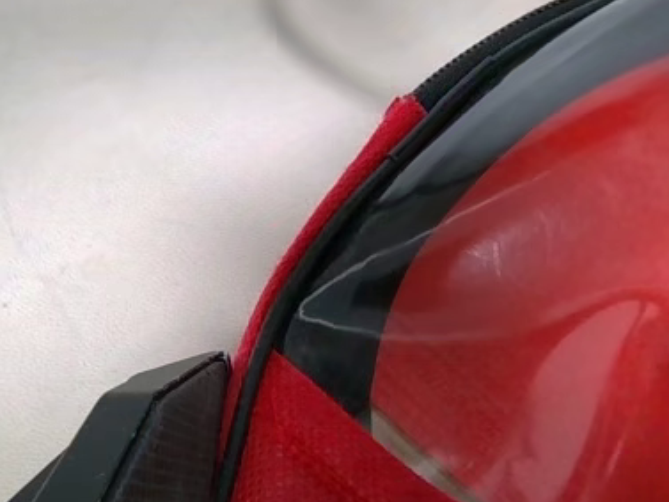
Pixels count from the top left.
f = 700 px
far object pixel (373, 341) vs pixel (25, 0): pixel (25, 0)
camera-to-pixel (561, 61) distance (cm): 11
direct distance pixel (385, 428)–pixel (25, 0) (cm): 12
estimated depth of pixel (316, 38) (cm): 15
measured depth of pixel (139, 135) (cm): 13
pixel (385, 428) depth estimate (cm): 10
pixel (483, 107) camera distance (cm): 11
